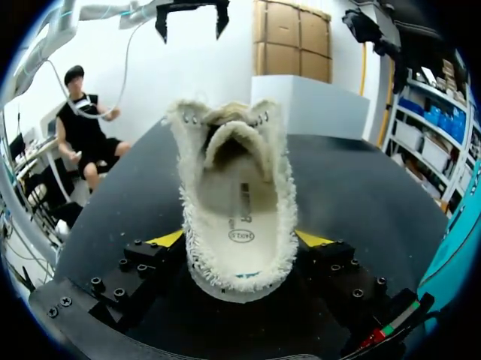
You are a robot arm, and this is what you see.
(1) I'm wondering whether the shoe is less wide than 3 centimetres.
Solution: No
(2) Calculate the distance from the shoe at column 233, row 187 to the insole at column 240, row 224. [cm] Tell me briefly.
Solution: approx 3.6 centimetres
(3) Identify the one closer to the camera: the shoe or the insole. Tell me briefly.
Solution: It looks like the insole is nearer.
